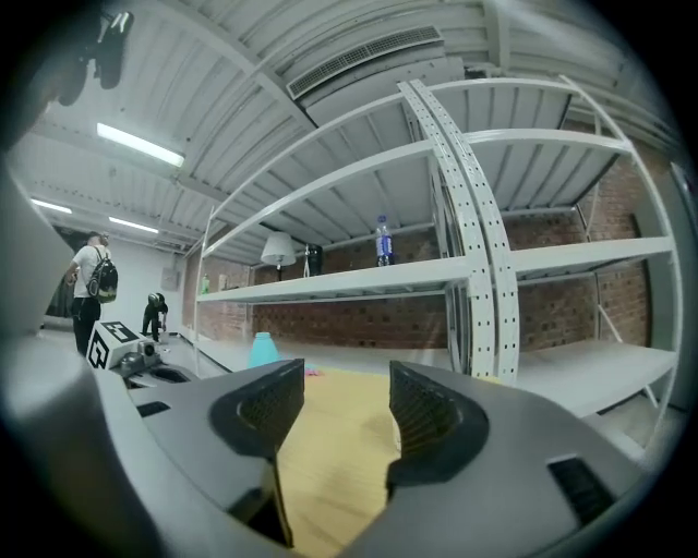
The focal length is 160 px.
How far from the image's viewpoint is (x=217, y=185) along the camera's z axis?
2.057m

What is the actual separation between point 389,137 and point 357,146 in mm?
199

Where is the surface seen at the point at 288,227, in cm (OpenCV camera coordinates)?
(-36.8, -34.3, 100.2)

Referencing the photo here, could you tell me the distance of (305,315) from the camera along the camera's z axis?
4.528 feet

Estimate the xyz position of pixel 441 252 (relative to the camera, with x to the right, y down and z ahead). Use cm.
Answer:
(56.1, -16.5, 88.1)

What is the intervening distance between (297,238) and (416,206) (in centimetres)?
83.1

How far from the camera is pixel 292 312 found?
1459mm

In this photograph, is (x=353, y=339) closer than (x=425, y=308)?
No

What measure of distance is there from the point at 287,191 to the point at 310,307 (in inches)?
38.51

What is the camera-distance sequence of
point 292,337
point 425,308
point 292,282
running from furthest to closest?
point 292,337 → point 425,308 → point 292,282

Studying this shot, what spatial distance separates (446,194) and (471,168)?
0.656m

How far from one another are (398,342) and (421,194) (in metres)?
0.869

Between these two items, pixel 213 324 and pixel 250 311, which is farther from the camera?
pixel 213 324

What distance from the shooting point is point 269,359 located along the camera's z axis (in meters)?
0.268

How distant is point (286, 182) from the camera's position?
3.540 feet

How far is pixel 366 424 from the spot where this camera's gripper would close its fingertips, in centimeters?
21.3

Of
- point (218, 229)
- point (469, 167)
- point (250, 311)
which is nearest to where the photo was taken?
point (469, 167)

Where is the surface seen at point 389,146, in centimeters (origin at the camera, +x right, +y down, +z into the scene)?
(26.9, -81.4, 82.0)

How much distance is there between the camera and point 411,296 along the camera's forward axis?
99.7cm

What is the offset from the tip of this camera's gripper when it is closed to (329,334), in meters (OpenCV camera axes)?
(-0.115, 0.366, 1.138)

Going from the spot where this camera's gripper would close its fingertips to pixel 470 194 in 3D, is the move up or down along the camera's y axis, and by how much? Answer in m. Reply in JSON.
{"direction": "up", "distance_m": 0.291}

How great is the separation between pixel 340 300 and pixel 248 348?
0.843 m

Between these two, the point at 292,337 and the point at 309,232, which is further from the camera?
the point at 292,337

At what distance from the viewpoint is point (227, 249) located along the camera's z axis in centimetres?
120.4

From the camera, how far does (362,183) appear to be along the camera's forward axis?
25.64 inches

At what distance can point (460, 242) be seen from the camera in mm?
825

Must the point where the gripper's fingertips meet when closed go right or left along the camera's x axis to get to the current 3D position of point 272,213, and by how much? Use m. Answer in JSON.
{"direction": "left", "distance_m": 0.366}
